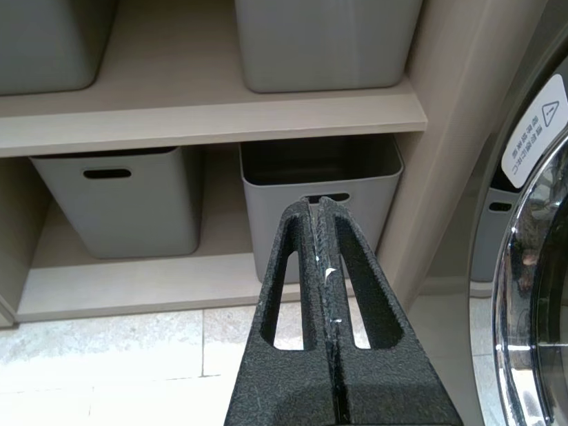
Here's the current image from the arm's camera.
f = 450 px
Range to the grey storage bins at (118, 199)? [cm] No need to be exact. About 78 centimetres
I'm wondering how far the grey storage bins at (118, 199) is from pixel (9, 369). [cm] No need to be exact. About 38 centimetres
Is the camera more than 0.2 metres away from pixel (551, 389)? Yes
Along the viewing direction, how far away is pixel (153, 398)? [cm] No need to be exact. About 77 centimetres
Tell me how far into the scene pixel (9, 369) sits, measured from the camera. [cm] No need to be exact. About 80 centimetres
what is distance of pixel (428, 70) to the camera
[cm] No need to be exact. About 56 centimetres
